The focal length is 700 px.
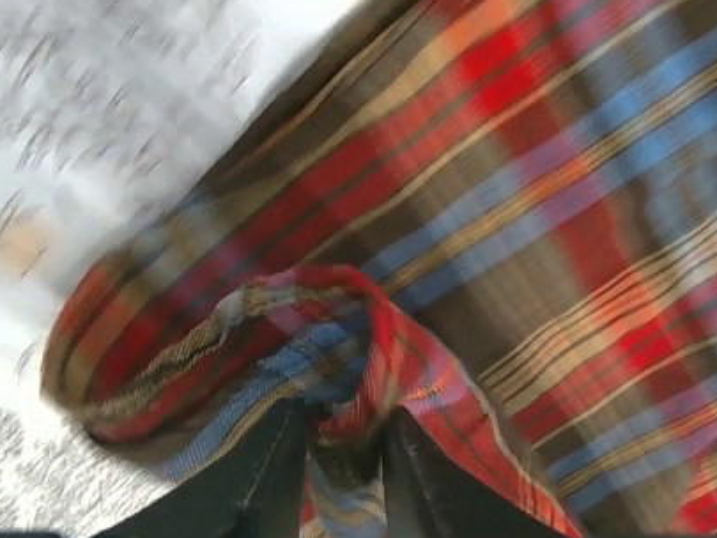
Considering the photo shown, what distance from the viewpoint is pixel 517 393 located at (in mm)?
218

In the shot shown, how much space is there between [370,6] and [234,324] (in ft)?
0.249

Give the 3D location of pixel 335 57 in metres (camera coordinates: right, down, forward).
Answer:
(-0.005, -0.046, 0.158)

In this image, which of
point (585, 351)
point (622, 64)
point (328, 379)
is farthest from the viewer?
point (585, 351)

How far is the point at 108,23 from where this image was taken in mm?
144

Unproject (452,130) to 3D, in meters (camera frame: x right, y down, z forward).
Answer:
(0.022, -0.033, 0.171)

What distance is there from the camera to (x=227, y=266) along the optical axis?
0.173m

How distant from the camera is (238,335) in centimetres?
15.8

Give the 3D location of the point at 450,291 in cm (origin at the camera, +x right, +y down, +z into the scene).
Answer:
(2.5, 0.6, 19.2)

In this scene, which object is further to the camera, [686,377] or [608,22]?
[686,377]

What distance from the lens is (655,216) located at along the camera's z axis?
0.656 ft

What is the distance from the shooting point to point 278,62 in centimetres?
15.6

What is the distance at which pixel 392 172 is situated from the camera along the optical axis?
0.561ft

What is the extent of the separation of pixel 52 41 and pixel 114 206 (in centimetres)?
3.7

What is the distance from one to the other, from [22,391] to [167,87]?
91 mm

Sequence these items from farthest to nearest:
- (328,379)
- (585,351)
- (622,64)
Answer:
(585,351), (622,64), (328,379)

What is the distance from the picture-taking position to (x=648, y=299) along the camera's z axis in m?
0.214

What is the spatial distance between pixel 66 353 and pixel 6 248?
0.029m

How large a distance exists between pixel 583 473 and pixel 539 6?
0.159 metres

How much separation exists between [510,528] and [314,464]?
0.231 feet

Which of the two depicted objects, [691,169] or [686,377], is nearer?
[691,169]

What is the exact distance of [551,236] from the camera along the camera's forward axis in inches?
7.58

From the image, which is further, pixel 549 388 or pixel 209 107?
pixel 549 388
